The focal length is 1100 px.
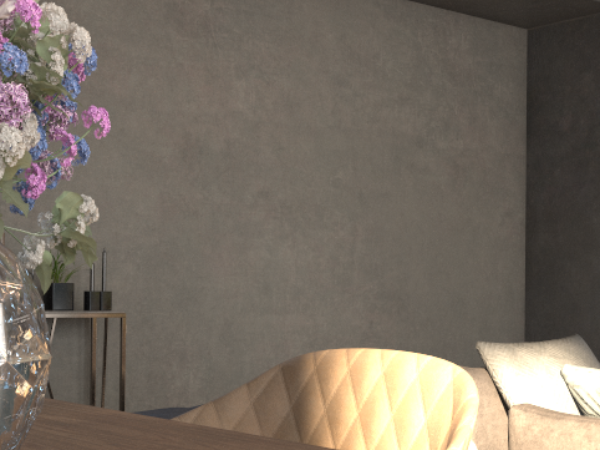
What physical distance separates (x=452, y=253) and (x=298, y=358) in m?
5.61

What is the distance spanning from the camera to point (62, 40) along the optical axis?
77cm

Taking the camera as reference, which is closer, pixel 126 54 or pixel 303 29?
pixel 126 54

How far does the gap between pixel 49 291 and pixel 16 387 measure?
4488 mm

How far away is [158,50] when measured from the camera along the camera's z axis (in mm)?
5769

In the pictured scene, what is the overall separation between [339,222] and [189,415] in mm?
4946

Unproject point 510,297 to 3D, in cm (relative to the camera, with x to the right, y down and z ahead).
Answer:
(143, 49, 756)

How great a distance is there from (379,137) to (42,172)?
6.03m

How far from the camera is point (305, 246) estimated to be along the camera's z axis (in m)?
6.38

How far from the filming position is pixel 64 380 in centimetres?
532

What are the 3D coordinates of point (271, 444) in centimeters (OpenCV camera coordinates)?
(-3, 21, 105)

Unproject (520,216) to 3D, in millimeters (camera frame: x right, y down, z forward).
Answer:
(1511, -55, 7661)

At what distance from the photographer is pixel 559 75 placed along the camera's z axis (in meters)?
7.55

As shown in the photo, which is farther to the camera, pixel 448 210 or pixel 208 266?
pixel 448 210

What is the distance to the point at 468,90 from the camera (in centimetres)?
735

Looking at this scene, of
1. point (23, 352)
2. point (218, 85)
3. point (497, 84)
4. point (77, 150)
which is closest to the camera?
point (23, 352)

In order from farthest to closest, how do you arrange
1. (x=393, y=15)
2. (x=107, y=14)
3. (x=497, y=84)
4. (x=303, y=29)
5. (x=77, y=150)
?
(x=497, y=84) > (x=393, y=15) > (x=303, y=29) > (x=107, y=14) > (x=77, y=150)

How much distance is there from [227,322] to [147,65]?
1.44 meters

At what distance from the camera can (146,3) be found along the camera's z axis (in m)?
5.73

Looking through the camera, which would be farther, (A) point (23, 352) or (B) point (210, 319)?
(B) point (210, 319)

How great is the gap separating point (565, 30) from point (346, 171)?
2006 mm

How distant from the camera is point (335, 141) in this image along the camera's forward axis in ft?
21.5

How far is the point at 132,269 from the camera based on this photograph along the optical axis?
5.61 m
